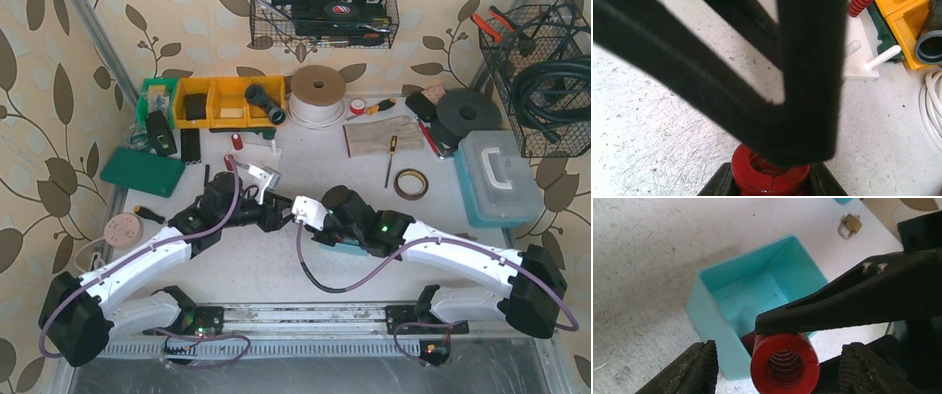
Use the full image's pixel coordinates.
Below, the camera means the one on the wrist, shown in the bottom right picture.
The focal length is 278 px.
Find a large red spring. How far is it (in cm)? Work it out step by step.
Location: (785, 366)
Edges: (750, 370), (819, 368)
Size in the image = sqrt((819 - 750)^2 + (370 - 368)^2) = 69 px
Real size: about 2.6 cm
Distance from the camera = focal length * real size / size in the image = 278 * 2.6 / 69 = 10.5 cm
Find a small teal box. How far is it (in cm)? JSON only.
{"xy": [754, 293], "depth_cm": 34.8}
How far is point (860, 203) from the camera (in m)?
0.630
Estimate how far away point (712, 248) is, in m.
0.349
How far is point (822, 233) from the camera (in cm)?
49.2
